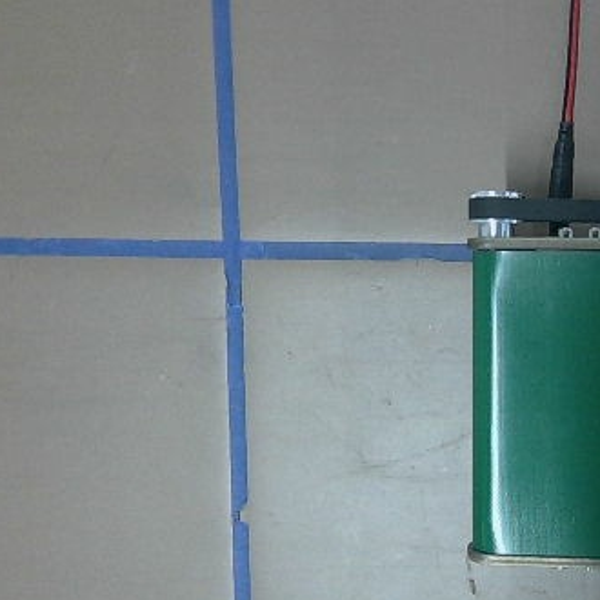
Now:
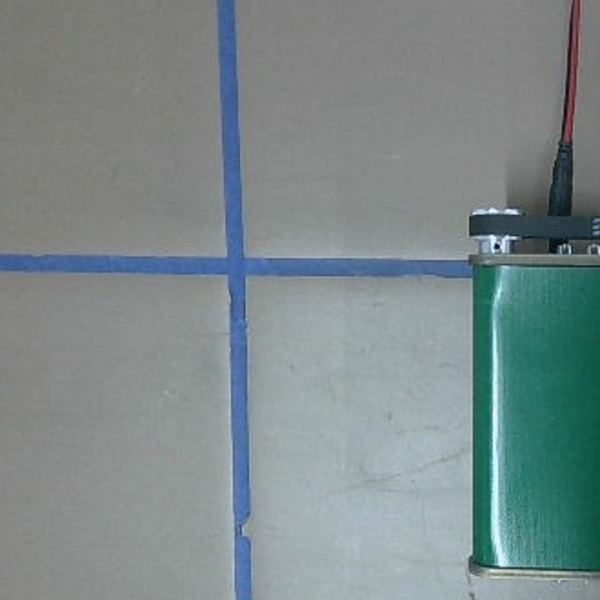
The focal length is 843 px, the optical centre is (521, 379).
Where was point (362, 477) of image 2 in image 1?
[361, 463]
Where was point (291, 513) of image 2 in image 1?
[290, 499]
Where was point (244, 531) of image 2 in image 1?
[242, 517]
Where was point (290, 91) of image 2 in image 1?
[285, 71]
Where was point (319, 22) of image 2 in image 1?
[315, 0]
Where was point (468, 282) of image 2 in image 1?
[467, 266]
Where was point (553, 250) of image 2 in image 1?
[554, 233]
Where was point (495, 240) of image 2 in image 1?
[495, 224]
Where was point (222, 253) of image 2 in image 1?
[218, 237]
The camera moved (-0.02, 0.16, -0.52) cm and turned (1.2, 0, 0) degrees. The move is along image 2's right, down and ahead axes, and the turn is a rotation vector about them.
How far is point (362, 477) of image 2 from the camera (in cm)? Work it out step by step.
Same point in image 1: (361, 463)
Lens distortion: small
Without the rotation = (361, 463) rotated by (-1.2, 0, 0) degrees = (361, 481)
Parallax in y = 481 - 477 = 4 px, too small to triangulate
Depth ~ 49.3 cm
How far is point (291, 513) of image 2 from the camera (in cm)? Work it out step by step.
Same point in image 1: (290, 499)
Lens distortion: small
Without the rotation = (290, 499) rotated by (-1.2, 0, 0) degrees = (289, 517)
Parallax in y = 517 - 513 = 4 px, too small to triangulate
Depth ~ 49.8 cm
